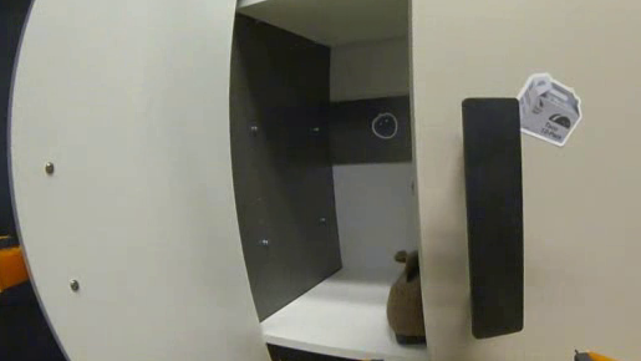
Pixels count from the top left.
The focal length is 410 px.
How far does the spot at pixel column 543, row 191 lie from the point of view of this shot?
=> Approximately 253 millimetres.
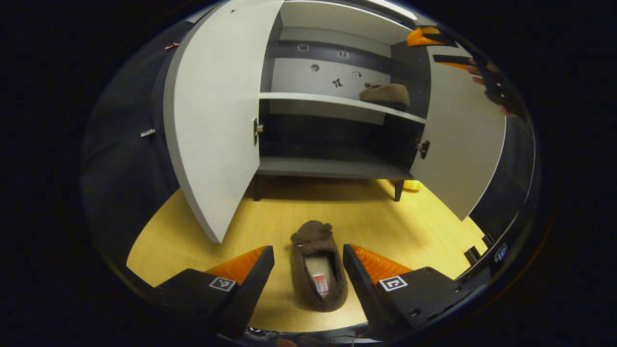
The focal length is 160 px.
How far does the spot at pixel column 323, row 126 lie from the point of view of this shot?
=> Approximately 615 millimetres.
